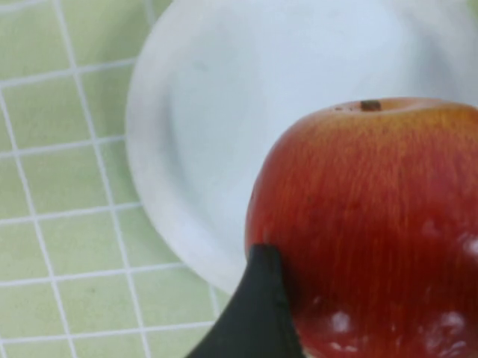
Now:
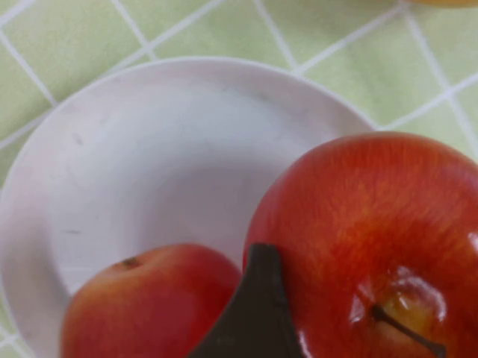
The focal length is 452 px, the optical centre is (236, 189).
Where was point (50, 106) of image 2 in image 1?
out of view
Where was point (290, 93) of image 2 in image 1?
[438, 14]
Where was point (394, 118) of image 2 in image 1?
out of view
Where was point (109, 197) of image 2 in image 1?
[247, 47]
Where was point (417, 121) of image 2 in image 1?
out of view
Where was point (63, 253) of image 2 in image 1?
[186, 81]
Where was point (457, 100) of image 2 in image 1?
out of view
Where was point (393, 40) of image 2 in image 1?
out of view
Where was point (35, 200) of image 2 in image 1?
[191, 22]
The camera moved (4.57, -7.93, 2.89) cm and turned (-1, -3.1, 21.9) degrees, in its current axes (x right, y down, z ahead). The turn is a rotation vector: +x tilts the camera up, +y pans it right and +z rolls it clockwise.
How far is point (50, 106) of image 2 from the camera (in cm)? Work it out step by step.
Match in image 1: out of view, so can't triangulate
Depth by eye: about 19.5 cm
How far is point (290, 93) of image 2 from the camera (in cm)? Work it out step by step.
Match in image 1: (438, 14)
Lens distortion: small
Without the rotation = (438, 14) rotated by (1, 3.1, -21.9) degrees = (385, -68)
Shift in y = -68 - 93 = -161 px
Pixels from centre = -68 - 189 = -257 px
Depth = (focal length * move down - pixels from centre * move ahead) / shift = (452 * (-7.93) - (-257) * 2.89) / (-161) = (-3584.36 - (-742.73)) / (-161) = -2841.63 / (-161) = 17.6 cm
